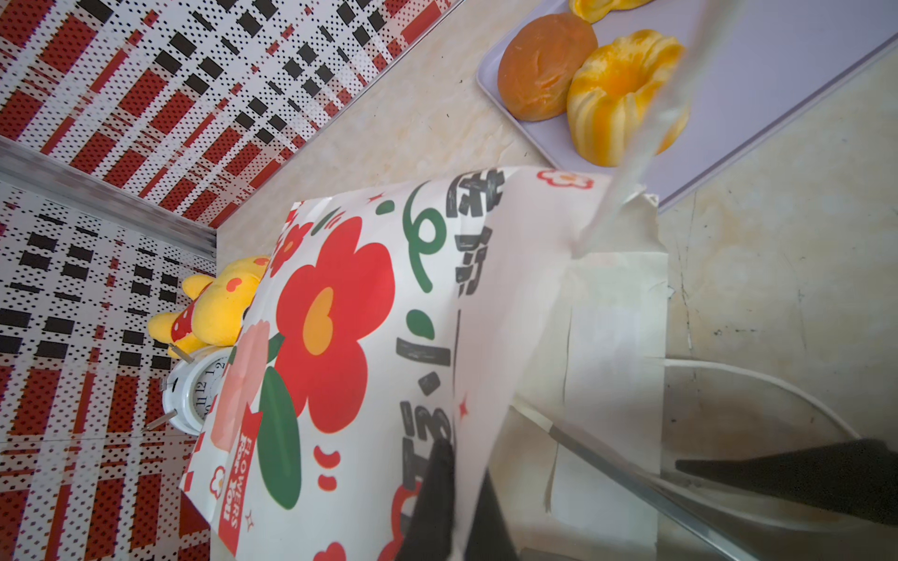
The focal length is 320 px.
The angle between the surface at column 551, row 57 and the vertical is 69 deg.
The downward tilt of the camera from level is 56 deg.
